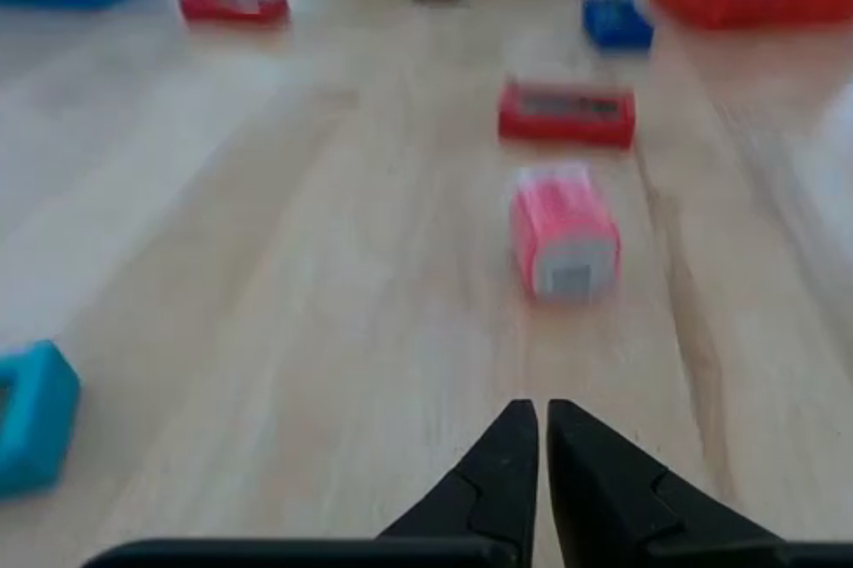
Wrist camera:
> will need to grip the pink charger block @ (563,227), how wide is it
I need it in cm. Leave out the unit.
3.2
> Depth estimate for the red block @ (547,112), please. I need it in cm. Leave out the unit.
25.7
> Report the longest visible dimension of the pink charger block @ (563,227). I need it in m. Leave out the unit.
0.046
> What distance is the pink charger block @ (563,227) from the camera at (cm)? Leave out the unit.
16.6
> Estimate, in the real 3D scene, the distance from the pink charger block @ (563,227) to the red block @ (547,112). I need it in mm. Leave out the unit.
113
